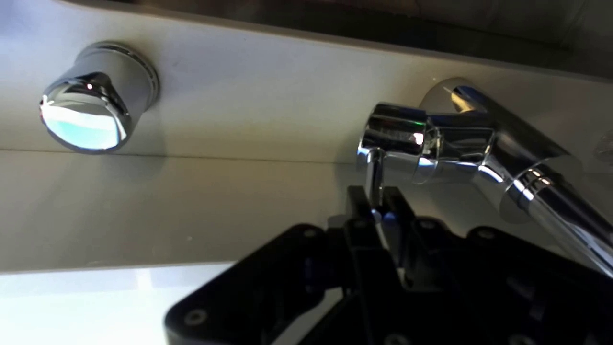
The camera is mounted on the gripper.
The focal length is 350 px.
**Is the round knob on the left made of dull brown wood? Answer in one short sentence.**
No, the round knob on the left is shiny and chrome-coloured, not dull brown wood.

**Say the depth of the chrome cap at column 96, row 100. Answer in centimeters. Leave out the unit.**
17.0

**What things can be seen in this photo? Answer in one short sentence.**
There is a shiny chrome fixture with a thin lever, a round chrome knob, a pale ledge and a black gripper.

**Compute the depth of the spot at column 102, row 281 in camera coordinates. Answer in centimeters. Leave out the unit.**
18.1

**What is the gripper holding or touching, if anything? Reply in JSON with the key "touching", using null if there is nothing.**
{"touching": "thin metal lever on the shiny fixture"}

**How far does the camera sit from the spot at column 530, row 181? Answer in centimeters. Leave out the unit.**
20.1

**In this photo, does the faucet handle at column 375, row 173 lie less than 40 cm from the point the shot was taken from?**
yes

